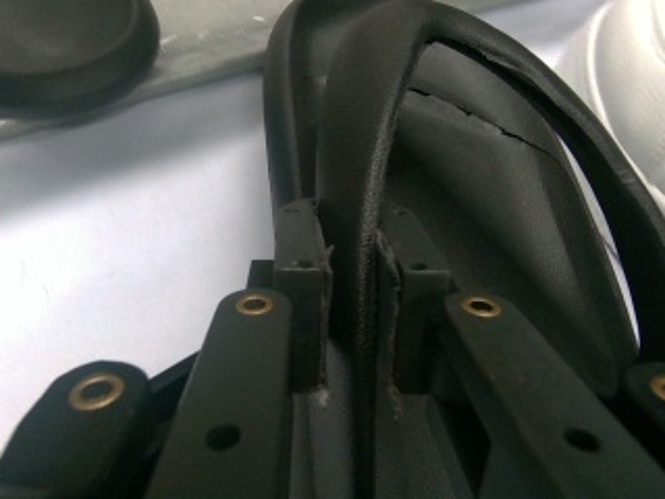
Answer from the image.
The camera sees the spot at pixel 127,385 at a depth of 0.060 m.
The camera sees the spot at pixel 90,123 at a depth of 0.191 m.
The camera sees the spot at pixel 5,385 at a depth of 0.137 m.
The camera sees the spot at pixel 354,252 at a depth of 0.095 m.
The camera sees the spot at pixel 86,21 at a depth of 0.174 m.
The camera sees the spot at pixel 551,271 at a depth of 0.177 m.
